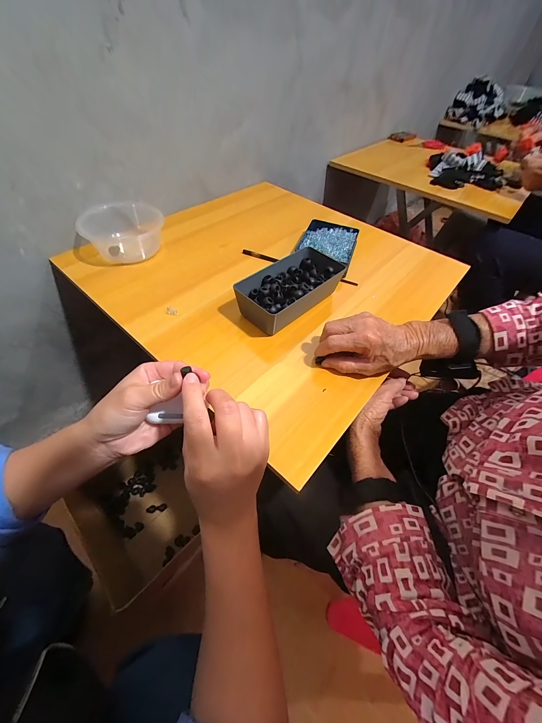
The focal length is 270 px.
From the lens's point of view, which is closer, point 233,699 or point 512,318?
point 233,699

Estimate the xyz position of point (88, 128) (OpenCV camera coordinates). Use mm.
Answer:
(-307, -392, 452)

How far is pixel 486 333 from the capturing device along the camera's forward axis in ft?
1.128

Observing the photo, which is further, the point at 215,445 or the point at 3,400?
the point at 3,400

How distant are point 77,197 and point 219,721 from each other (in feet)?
2.280

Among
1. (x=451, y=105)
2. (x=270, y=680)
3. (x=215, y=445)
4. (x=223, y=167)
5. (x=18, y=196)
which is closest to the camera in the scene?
(x=215, y=445)

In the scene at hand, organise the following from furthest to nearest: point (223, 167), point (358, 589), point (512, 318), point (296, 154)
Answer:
1. point (296, 154)
2. point (223, 167)
3. point (512, 318)
4. point (358, 589)

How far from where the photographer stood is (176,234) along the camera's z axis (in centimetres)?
57.4

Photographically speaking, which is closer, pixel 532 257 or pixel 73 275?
pixel 73 275

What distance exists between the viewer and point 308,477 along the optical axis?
0.290 metres

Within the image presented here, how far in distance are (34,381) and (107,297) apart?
0.362 m

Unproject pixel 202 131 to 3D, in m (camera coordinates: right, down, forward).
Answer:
(-0.168, -0.567, 0.663)

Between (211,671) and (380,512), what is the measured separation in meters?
0.201

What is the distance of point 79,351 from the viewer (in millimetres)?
660

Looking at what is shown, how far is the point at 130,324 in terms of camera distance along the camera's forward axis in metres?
0.415

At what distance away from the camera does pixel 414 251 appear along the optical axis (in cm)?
60.5

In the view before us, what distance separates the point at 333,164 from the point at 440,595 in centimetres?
117.8

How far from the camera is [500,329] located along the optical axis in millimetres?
339

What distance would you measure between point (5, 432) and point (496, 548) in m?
0.916

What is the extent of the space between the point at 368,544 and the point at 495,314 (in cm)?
32.1

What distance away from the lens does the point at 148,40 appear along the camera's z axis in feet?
1.503

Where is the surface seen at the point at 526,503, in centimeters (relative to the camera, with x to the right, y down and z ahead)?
(19.7, 11.0, 20.8)

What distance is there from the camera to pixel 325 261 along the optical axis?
0.465m
